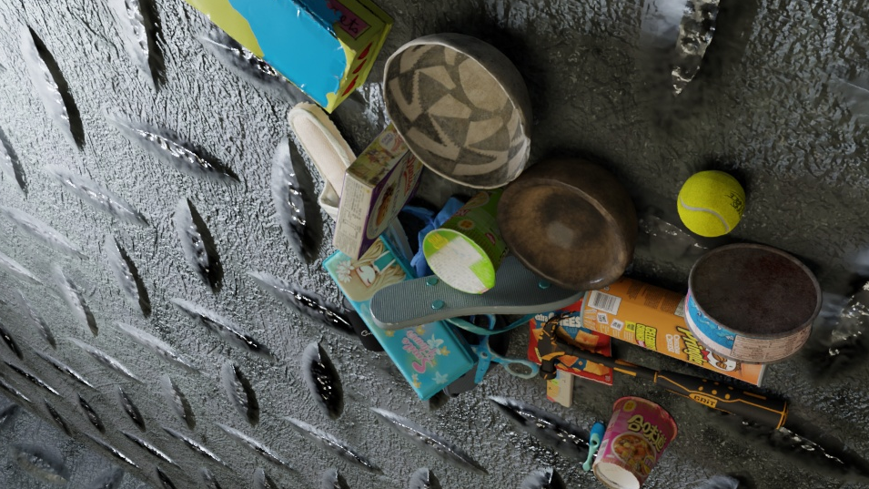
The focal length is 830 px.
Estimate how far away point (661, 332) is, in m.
0.932
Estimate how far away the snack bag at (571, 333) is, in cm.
111.5
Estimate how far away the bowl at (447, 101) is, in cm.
89.0
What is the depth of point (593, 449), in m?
1.292
